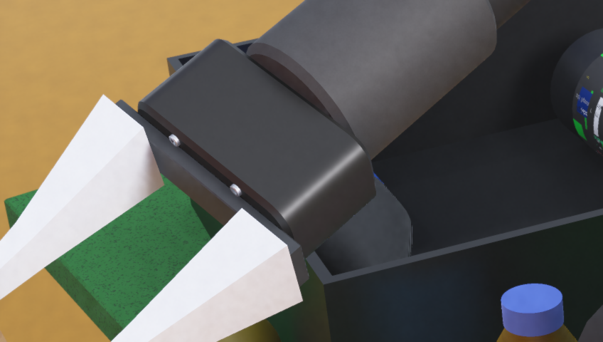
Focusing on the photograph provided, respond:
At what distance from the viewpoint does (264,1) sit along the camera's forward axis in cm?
442.3

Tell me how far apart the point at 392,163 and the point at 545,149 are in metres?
0.118

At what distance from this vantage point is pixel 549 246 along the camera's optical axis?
953 mm

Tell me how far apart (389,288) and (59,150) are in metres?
2.807

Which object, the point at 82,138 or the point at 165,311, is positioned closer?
the point at 165,311

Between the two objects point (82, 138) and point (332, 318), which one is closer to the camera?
point (82, 138)

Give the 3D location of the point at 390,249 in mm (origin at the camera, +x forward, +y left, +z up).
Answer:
(1086, -56, -49)

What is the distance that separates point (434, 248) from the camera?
3.942ft

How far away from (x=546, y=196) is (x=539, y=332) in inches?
16.51

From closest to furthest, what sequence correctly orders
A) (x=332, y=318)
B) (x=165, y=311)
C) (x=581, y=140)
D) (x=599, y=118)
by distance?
(x=165, y=311), (x=332, y=318), (x=599, y=118), (x=581, y=140)

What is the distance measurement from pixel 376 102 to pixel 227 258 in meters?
0.083

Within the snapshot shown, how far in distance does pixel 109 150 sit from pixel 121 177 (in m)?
0.013

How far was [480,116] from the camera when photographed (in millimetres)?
1361

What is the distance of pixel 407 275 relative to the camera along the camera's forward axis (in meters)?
0.934

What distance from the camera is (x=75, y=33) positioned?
4380 mm

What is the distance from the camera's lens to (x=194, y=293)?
597 mm

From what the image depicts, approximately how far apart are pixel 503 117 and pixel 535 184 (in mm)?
106

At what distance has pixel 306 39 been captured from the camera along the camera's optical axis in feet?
2.074

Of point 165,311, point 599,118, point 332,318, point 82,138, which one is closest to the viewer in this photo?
point 165,311

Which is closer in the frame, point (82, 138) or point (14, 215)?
point (82, 138)

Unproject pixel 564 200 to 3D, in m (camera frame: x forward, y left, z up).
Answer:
(1.244, -0.189, -0.021)

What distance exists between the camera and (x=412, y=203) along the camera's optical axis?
4.173ft

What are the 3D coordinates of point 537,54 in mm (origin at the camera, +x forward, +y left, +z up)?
(1355, -184, 91)
